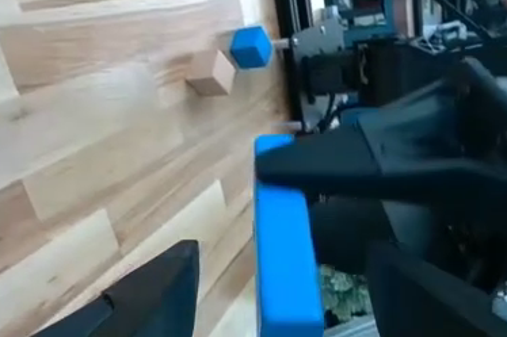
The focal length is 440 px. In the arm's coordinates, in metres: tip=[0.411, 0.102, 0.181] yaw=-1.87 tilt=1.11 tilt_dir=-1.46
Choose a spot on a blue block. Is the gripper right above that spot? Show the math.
Blue block: at (289, 282)
Spot straight below the gripper: (289, 263)
Gap right in the image ~ -0.002 m
Gap up in the image ~ -0.005 m
Image right, in the arm's axes = (cos(yaw), sin(yaw)) = (cos(-1.87), sin(-1.87)) = (-0.295, -0.956)
Image up, in the arm's axes = (-sin(yaw), cos(yaw)) = (0.956, -0.295)
Move = gap right * image right + gap up * image up = -0.002 * (-0.295, -0.956) + (-0.005) * (0.956, -0.295) = (-0.004, 0.003) m
New position = tip + move = (0.411, 0.102) + (-0.004, 0.003) = (0.407, 0.105) m
Length of the move = sqrt((-0.004)**2 + 0.003**2) = 0.005 m
Lined up (within 0.02 m)? 0.005 < 0.02, so yes
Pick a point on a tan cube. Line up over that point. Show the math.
Tan cube: at (210, 69)
Spot straight below the gripper: (289, 263)
Gap right in the image ~ 0.211 m, ignoring height (the point only appears left of the landing spot because of the viewpoint)
Gap up in the image ~ 0.125 m
Image right, in the arm's axes = (cos(yaw), sin(yaw)) = (cos(-1.87), sin(-1.87)) = (-0.295, -0.956)
Image up, in the arm's axes = (-sin(yaw), cos(yaw)) = (0.956, -0.295)
Move = gap right * image right + gap up * image up = 0.211 * (-0.295, -0.956) + 0.125 * (0.956, -0.295) = (0.057, -0.239) m
New position = tip + move = (0.411, 0.102) + (0.057, -0.239) = (0.468, -0.137) m
Length of the move = sqrt(0.057**2 + (-0.239)**2) = 0.246 m
Lined up to begin with (within 0.02 m)? 0.246 >= 0.02, so no
